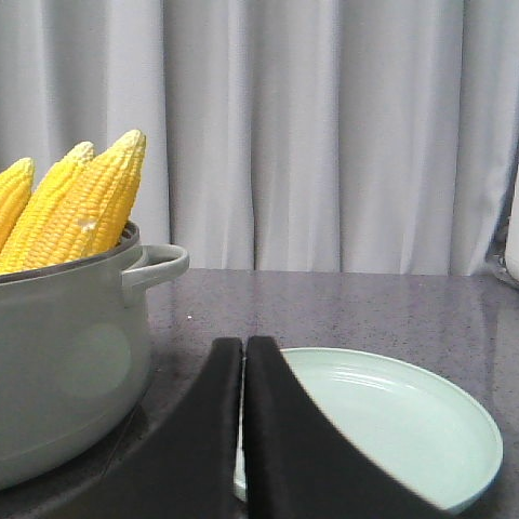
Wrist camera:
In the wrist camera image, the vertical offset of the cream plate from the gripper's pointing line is eighteen centimetres down.
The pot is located twenty-one centimetres from the end effector's fingertips.
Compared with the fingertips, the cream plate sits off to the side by thirteen centimetres right.
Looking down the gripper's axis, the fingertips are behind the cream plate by nineteen centimetres.
